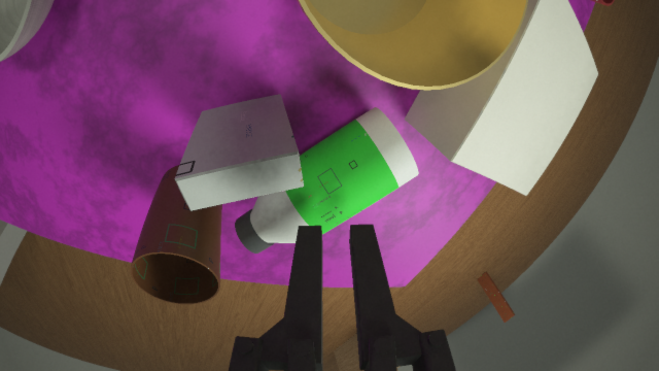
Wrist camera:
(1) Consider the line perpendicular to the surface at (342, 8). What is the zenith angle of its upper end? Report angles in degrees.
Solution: 0
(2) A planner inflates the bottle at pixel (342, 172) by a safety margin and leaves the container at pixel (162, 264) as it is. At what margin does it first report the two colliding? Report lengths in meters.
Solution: 0.01
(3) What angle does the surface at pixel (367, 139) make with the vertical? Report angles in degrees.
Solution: 29
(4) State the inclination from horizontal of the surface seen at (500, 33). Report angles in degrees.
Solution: 84
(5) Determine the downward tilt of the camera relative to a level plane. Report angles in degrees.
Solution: 49
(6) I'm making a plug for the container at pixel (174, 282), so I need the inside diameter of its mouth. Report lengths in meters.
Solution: 0.05
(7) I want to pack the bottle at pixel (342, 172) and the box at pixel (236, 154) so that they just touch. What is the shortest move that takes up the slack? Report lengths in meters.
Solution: 0.02
